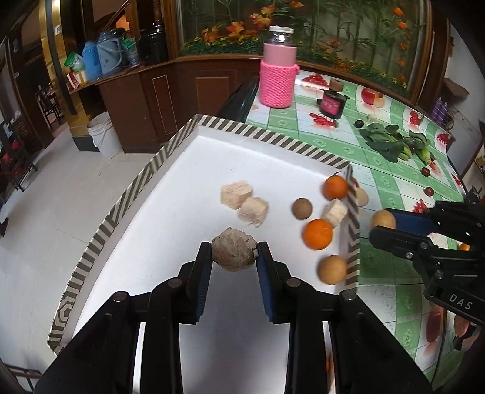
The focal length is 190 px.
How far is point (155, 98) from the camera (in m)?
1.079
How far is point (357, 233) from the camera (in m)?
0.150
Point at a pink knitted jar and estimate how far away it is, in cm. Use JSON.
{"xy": [276, 80], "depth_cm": 31.3}
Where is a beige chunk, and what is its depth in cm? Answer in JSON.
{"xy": [235, 193], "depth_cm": 18.3}
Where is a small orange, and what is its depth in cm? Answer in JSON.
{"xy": [317, 234], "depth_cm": 16.1}
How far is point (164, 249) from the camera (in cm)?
16.3
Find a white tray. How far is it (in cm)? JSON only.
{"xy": [235, 350], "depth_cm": 11.5}
